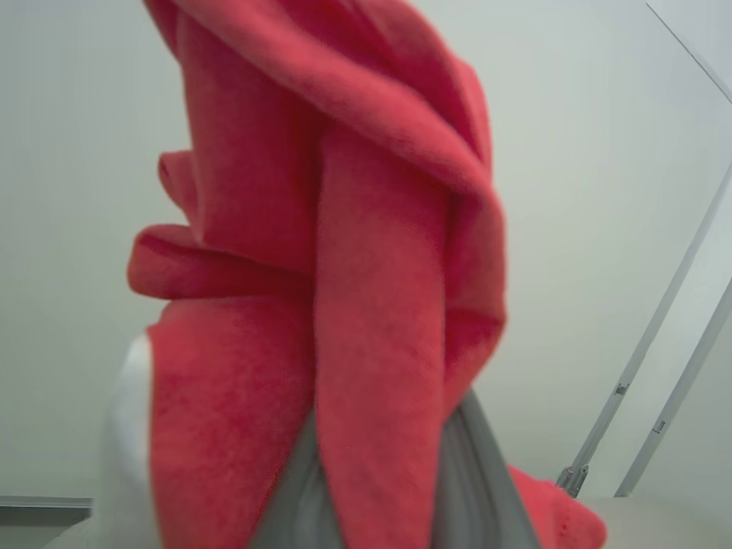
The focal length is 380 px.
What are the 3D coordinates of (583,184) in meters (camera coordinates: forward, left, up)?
(0.713, -0.440, 0.183)

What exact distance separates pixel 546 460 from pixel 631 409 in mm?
291

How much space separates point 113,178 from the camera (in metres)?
0.476

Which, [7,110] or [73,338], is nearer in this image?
[7,110]

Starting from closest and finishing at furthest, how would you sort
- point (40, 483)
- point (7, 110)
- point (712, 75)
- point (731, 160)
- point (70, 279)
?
1. point (7, 110)
2. point (70, 279)
3. point (40, 483)
4. point (712, 75)
5. point (731, 160)

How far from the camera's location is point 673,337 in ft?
3.040

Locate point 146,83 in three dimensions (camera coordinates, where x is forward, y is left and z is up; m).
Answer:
(0.456, 0.260, 0.227)

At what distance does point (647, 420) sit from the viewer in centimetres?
94.7

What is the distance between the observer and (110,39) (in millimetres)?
431

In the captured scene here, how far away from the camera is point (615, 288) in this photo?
853mm

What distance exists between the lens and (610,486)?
100.7 centimetres

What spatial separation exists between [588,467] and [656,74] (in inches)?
41.85

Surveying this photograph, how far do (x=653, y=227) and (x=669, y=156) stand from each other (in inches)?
6.54

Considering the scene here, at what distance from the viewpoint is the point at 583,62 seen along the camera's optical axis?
62.5 centimetres

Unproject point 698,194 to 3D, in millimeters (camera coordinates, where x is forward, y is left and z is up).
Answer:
(850, -840, 202)

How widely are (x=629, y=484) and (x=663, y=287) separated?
1.828 feet

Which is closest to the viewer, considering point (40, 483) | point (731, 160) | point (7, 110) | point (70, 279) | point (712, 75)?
point (7, 110)

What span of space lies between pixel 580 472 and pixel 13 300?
1.334 meters

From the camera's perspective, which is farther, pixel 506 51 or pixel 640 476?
pixel 640 476

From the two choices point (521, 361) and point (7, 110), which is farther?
point (521, 361)

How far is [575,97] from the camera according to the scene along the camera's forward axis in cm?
64.3

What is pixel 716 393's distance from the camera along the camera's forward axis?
807mm

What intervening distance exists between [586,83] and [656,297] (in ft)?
2.060
